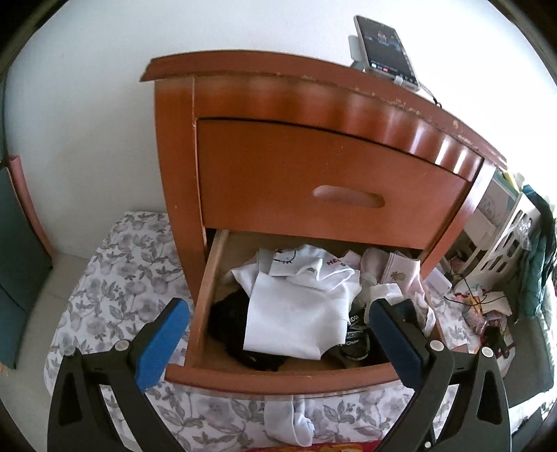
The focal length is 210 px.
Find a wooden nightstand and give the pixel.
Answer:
(313, 115)

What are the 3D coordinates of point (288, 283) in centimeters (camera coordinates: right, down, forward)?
(1.6, 6.4, 30.0)

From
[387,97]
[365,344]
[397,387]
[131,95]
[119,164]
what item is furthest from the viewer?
[119,164]

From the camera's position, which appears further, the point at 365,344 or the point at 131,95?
the point at 131,95

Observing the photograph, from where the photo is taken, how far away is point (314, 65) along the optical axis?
0.132m

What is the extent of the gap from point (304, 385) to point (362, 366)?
134mm

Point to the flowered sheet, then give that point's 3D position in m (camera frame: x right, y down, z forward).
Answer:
(115, 275), at (-0.468, 0.105, 0.482)

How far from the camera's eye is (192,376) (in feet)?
0.494

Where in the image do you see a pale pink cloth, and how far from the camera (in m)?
[400, 275], 0.315 m

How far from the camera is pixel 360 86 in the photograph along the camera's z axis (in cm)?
14.0

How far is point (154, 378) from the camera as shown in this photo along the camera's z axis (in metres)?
0.063

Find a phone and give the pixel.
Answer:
[385,49]

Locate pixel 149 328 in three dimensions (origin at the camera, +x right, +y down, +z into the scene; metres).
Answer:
(-0.056, 0.039, 0.076)

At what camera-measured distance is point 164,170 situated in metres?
0.215

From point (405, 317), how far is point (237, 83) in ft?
1.202

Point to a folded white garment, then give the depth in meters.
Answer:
(292, 320), 0.247 meters

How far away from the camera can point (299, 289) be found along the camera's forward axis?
0.289m

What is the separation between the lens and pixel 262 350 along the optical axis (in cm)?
21.7

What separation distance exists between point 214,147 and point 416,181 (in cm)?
25.1

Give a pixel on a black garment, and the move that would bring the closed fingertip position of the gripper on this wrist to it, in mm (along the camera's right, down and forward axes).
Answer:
(232,323), offset (-57, 73, 122)

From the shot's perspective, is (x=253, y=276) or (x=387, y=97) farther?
(x=253, y=276)

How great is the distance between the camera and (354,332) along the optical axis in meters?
0.274

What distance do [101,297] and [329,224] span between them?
0.596 m
